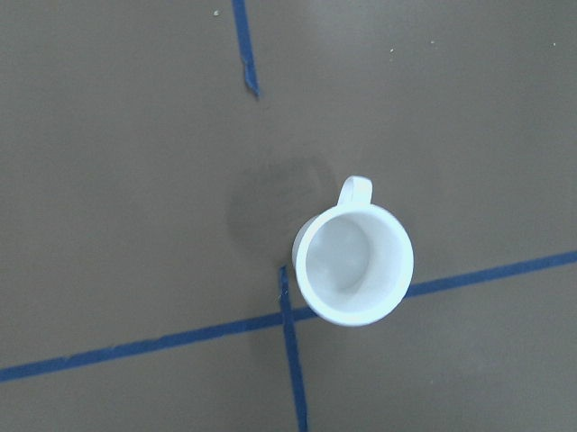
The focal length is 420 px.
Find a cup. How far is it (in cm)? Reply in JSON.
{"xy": [353, 249], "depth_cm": 32.7}
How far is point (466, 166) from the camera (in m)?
0.355
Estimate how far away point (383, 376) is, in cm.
34.5
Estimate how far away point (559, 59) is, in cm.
36.1
